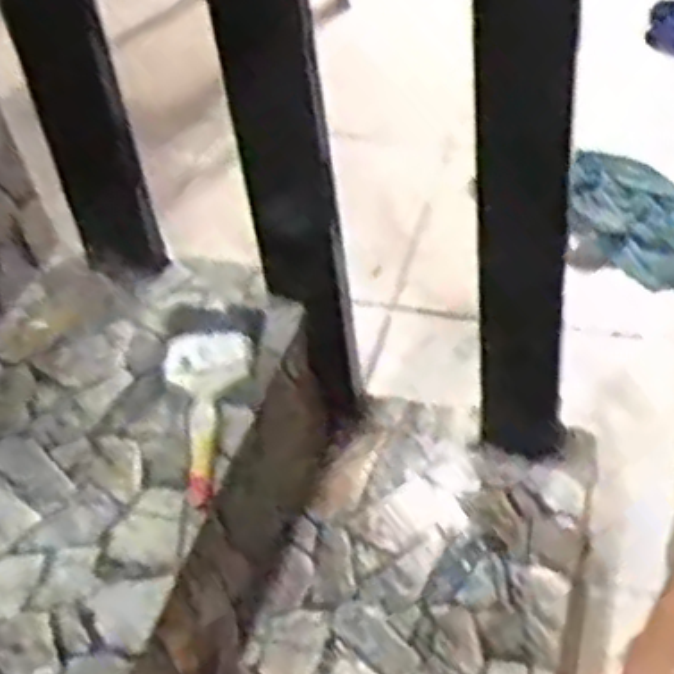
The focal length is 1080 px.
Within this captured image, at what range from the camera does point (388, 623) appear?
3.068 feet

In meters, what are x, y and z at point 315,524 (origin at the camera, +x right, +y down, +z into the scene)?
(-0.020, 0.180, 1.032)

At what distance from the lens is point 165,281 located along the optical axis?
1061 millimetres

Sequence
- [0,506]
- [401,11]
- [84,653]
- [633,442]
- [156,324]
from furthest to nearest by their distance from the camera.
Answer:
1. [401,11]
2. [633,442]
3. [156,324]
4. [0,506]
5. [84,653]

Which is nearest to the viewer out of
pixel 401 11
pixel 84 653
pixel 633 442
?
pixel 84 653

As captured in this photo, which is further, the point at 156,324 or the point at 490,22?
the point at 156,324

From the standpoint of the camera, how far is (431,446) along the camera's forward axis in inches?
42.54

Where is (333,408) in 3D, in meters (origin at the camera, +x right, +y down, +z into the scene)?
(-0.003, 0.074, 1.117)

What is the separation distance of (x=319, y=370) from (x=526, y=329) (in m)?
0.237

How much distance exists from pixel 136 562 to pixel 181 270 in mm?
352

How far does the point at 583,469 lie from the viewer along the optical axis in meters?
1.031

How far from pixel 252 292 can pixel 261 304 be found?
0.67 inches

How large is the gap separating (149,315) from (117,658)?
36.2 cm

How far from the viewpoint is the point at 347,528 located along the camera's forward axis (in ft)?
3.348

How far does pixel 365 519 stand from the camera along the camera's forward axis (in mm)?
1022

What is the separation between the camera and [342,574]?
97.3cm

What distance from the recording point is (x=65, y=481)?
34.50 inches

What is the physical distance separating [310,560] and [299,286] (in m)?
0.269

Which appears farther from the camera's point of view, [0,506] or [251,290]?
[251,290]

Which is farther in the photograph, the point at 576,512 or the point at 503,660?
the point at 576,512

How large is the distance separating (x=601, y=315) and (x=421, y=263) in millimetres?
278

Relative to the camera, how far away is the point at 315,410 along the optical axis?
1.102 meters

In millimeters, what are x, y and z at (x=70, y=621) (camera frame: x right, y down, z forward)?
(-190, 204, 786)
